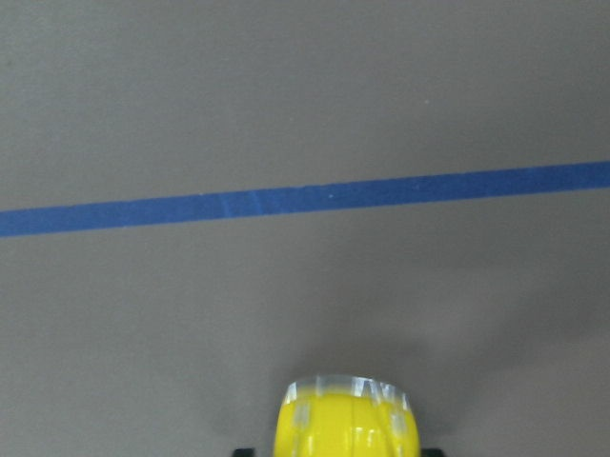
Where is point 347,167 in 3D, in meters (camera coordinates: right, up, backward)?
(0.016, 0.025, -0.172)

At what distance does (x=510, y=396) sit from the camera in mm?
167

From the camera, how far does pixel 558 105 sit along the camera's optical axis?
171mm

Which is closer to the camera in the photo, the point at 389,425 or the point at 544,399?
the point at 389,425

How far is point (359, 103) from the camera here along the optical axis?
17.3cm

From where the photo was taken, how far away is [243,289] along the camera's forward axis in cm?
17.1

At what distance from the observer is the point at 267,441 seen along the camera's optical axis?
169 mm

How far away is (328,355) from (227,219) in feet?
0.214

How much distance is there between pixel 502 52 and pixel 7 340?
0.734 feet

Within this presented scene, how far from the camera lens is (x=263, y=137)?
17.3cm

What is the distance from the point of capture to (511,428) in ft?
0.548

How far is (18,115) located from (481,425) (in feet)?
0.712

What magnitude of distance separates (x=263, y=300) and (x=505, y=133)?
0.114m

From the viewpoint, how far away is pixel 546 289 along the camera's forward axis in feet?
0.554

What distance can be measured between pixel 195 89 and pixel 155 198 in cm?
4.6

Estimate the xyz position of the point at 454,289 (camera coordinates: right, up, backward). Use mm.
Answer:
(57, -23, -169)

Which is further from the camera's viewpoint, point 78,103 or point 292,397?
point 78,103

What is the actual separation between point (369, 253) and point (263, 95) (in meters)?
0.074

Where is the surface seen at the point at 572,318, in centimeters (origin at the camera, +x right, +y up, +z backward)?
(10.2, -3.4, -16.8)

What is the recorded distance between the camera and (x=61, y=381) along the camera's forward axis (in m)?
0.171

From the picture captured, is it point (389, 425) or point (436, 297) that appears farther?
point (436, 297)
